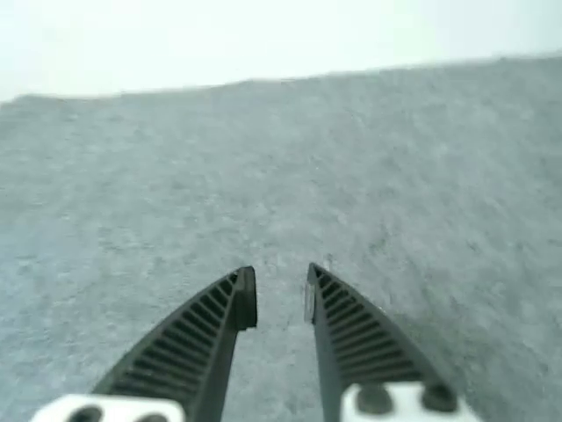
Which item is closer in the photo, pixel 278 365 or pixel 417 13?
pixel 278 365

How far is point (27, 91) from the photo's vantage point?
471 millimetres

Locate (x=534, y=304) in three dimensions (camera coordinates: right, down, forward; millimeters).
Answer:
(175, 65, 269)

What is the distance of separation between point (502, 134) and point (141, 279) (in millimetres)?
343

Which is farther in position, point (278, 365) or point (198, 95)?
point (198, 95)

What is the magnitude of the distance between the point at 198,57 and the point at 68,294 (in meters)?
0.269

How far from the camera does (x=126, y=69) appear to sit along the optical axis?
440mm

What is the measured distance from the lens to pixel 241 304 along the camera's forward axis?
0.396 feet

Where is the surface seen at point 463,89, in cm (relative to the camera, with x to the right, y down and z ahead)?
(19.2, -12.0, 40.8)

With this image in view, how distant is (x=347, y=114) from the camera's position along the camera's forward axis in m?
0.387

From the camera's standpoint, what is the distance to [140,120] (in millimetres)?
402

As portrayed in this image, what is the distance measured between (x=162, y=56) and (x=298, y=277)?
28.3cm

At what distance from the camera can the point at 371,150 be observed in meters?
0.362

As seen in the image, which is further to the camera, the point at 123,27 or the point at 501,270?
the point at 123,27

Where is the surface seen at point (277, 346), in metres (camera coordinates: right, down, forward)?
(0.003, 0.094, 0.270)

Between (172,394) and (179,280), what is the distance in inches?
8.94

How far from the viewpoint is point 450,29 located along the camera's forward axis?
1.329ft

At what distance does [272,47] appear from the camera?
41.7 cm

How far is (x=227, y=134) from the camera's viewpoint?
378mm

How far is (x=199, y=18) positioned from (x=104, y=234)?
227 mm

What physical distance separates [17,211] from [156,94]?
174mm
